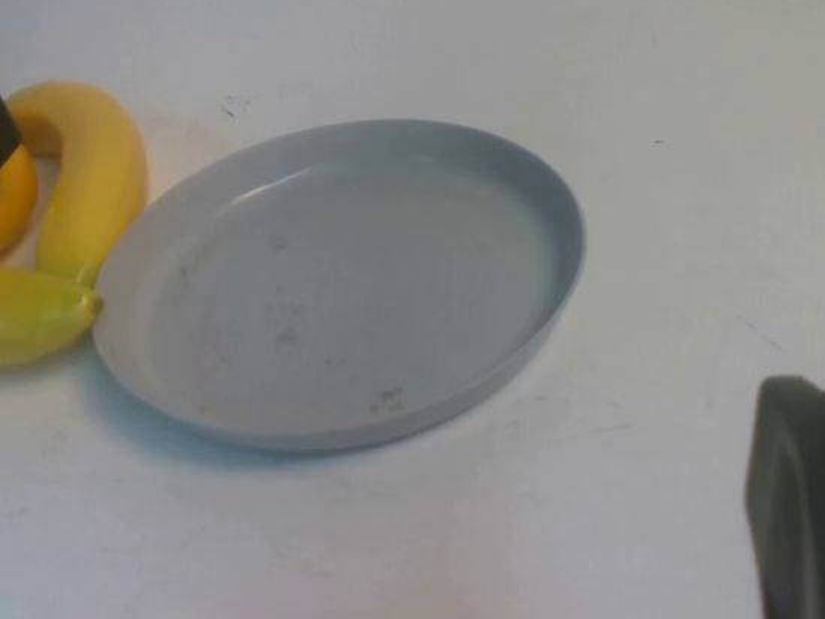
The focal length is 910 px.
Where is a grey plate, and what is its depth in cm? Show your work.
Location: (347, 274)
Edge pixels: (95, 336), (583, 239)
Size in pixels = sqrt((583 - 95)^2 + (336 - 239)^2) = 498 px
Actual size: about 18.7 cm
Depth = focal length * actual size / size in pixels = 910 * 18.7 / 498 = 34.2 cm
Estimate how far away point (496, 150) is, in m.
0.407
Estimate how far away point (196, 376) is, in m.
0.330
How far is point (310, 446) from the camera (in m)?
0.293
